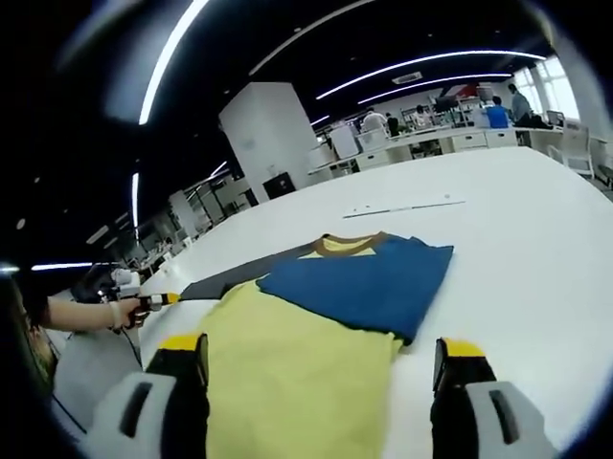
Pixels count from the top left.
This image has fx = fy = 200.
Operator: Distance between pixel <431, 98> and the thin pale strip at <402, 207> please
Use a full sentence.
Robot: The thin pale strip at <402, 207> lies at a distance from pixel <431, 98> of about 6.41 m.
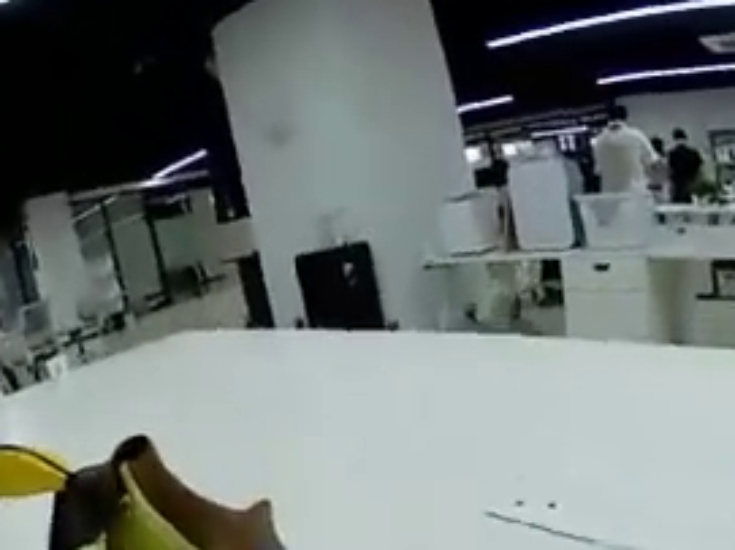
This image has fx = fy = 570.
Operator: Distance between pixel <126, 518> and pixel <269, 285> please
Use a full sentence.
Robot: Pixel <269, 285> lies at a distance from pixel <126, 518> of about 3.37 m.
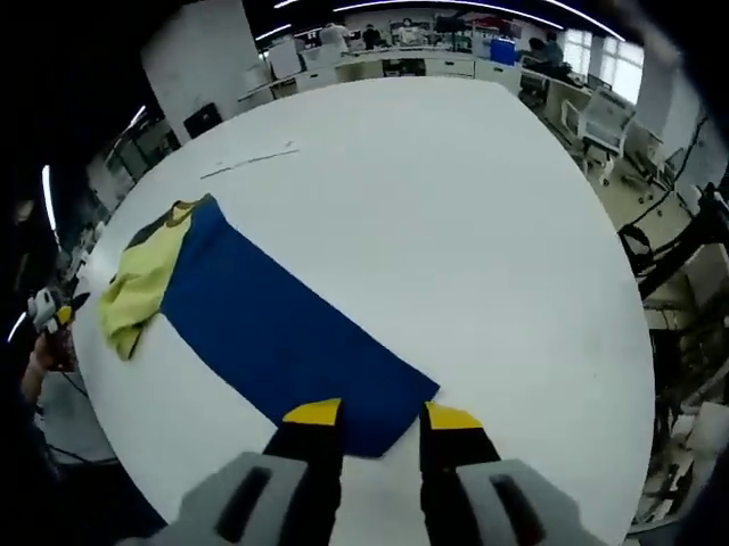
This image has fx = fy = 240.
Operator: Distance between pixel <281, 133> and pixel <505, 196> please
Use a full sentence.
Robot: Pixel <505, 196> lies at a distance from pixel <281, 133> of about 0.47 m.
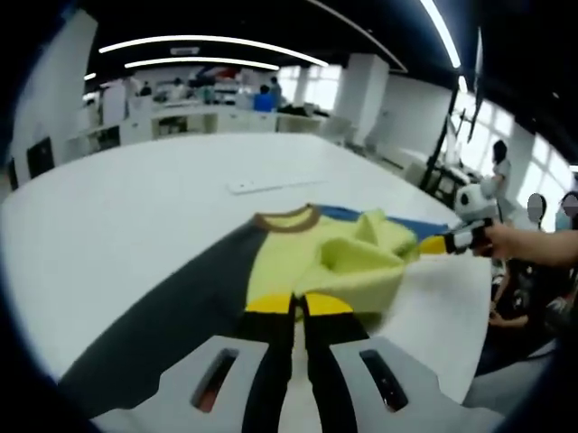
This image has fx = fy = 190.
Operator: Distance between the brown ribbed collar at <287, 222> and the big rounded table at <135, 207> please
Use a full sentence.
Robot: The big rounded table at <135, 207> lies at a distance from the brown ribbed collar at <287, 222> of about 0.32 m.
